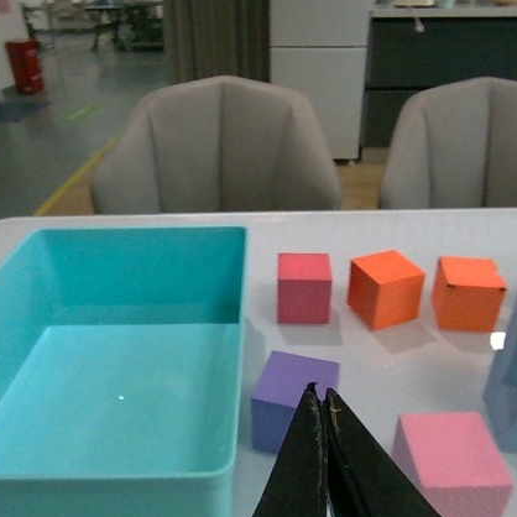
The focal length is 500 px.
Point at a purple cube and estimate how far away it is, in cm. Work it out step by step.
Position in the image: (288, 374)
Endpoints: (267, 452), (309, 357)
Apparent span = sqrt((309 - 267)^2 + (452 - 357)^2) = 104 px
Actual span ≈ 8.3 cm
Distance from the camera = focal length * actual span / apparent span = 500 * 8.3 / 104 = 39.9 cm
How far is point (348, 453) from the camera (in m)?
0.08
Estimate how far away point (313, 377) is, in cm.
38.9
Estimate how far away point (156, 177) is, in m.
1.03
